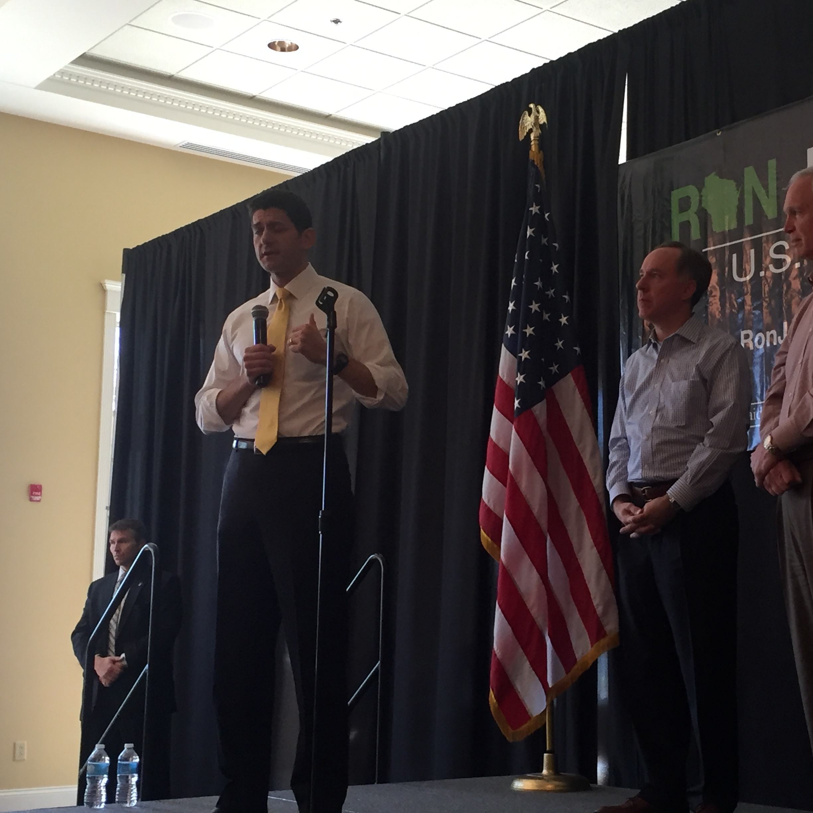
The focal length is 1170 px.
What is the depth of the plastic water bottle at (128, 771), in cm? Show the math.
Edges: (129, 742), (126, 806)
Real span ≈ 30.9 cm
Apparent span = √((129 − 126)² + (806 − 742)²) = 64 px
Depth = focal length × real span / apparent span = 1170 × 30.9 / 64 = 564.9 cm
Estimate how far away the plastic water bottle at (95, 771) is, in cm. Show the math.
Edges: (99, 741), (93, 808)
Real span ≈ 30.2 cm
Apparent span = √((99 − 93)² + (808 − 741)²) = 67 px
Depth = focal length × real span / apparent span = 1170 × 30.2 / 67 = 527.4 cm
